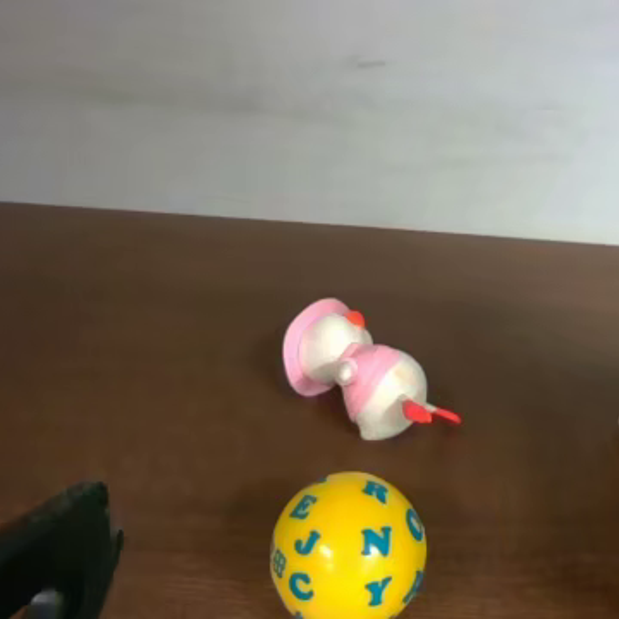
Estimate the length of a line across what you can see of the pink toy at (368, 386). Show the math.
Physical span ≈ 10.1 cm
Edges: (292, 321), (411, 423)
Span in the image = √((411 − 292)² + (423 − 321)²) = 157 px
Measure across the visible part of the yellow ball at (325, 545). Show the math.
Physical span ≈ 6.5 cm
Edges: (272, 545), (425, 545)
Span in the image = 425 − 272 = 153 px
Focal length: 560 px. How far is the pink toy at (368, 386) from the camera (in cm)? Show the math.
Distance from the camera = focal length × physical span / span in the image = 560 × 10.1 / 157 = 36.0 cm
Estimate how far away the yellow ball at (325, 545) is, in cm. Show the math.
Distance from the camera = focal length × physical span / span in the image = 560 × 6.5 / 153 = 23.8 cm
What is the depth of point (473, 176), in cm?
59.1
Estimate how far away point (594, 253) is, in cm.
60.4
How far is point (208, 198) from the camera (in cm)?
60.5
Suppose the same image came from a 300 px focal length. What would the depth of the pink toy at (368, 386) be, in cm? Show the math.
Distance from the camera = focal length × physical span / span in the image = 300 × 10.1 / 157 = 19.3 cm
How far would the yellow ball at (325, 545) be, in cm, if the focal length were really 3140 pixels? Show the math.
Distance from the camera = focal length × physical span / span in the image = 3140 × 6.5 / 153 = 133.4 cm
